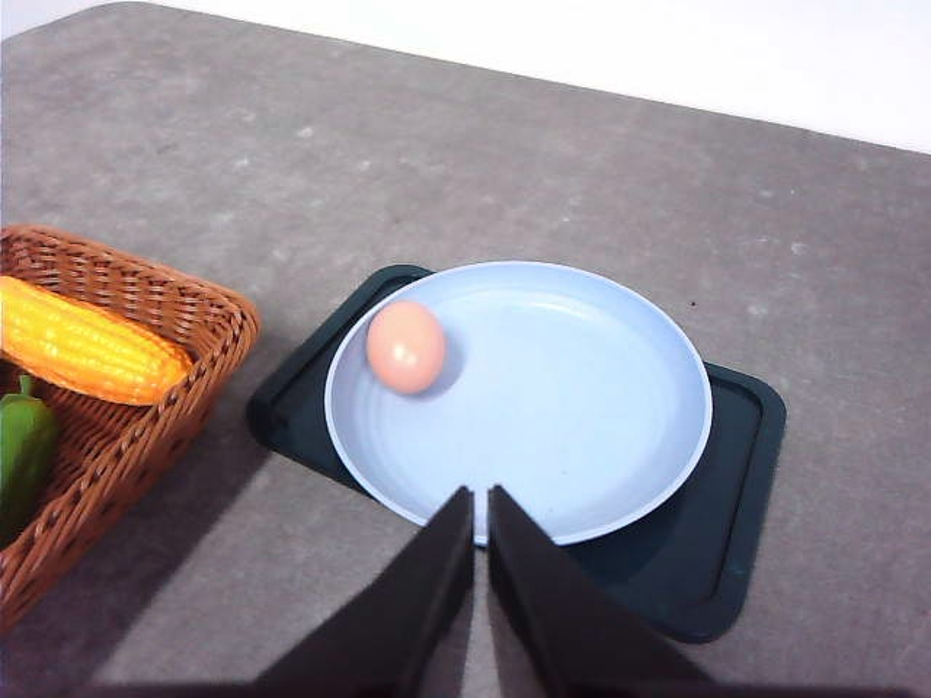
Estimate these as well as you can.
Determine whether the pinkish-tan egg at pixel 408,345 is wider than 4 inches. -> No.
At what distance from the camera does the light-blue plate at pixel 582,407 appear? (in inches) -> Approx. 14.1 inches.
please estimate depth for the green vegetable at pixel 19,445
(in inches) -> Approx. 11.7 inches.
